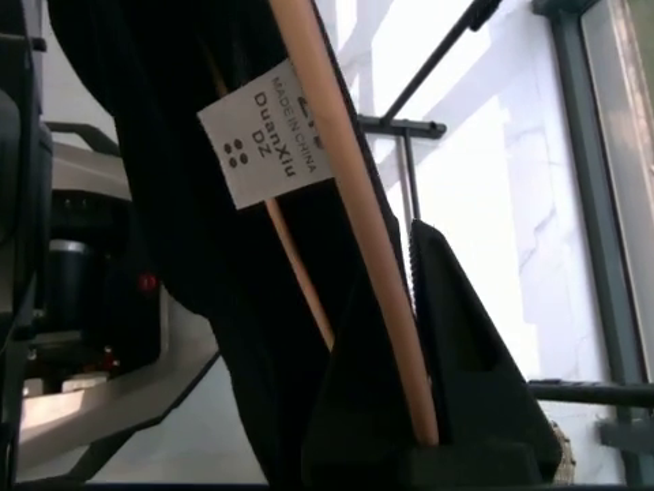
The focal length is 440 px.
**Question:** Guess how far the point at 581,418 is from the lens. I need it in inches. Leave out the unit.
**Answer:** 46.1

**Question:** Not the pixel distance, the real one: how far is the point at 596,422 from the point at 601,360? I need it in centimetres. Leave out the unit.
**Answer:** 17.5

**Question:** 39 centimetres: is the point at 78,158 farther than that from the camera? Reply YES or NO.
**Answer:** YES

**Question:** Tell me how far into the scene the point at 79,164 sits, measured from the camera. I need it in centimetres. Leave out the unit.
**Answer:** 79.8

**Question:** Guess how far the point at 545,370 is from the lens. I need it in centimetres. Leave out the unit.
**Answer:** 117.8

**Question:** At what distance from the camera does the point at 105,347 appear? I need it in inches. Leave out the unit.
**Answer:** 31.2

